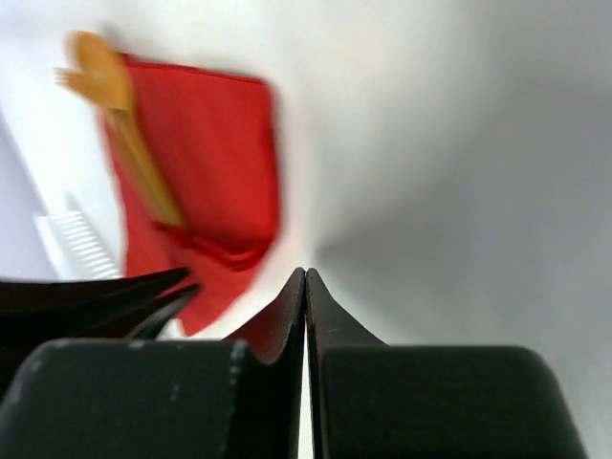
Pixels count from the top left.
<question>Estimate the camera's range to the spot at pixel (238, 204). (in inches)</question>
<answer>7</answer>
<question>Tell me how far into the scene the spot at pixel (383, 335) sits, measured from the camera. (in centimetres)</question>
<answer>15</answer>
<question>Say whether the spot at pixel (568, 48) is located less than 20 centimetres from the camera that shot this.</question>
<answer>yes</answer>
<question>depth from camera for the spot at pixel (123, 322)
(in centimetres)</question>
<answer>20</answer>
